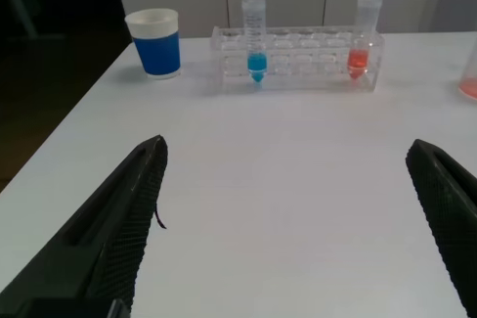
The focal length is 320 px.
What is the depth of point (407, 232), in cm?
27.5
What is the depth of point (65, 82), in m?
2.24
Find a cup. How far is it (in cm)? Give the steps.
Position in the image: (159, 63)
Edge pixels: (151, 9), (155, 78)
Size in pixels = sqrt((155 - 151)**2 + (78 - 9)**2) = 69 px
Actual size ~ 10.9 cm
Distance = focal length * actual size / size in pixels = 320 * 10.9 / 69 = 50.6 cm
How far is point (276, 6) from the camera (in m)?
1.28
